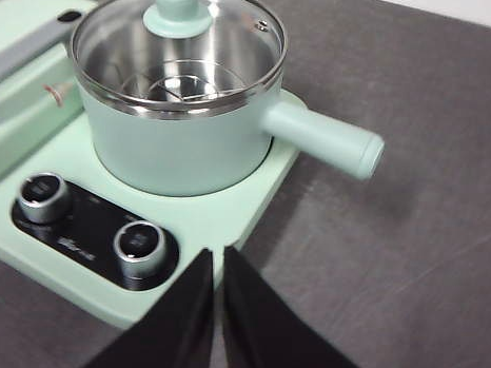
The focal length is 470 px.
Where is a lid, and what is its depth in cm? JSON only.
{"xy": [150, 61], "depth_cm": 40.1}
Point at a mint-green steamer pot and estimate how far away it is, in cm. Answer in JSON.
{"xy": [178, 60], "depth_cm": 40.2}
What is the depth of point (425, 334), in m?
0.34
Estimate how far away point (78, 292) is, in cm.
30.7
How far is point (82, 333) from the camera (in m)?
0.34
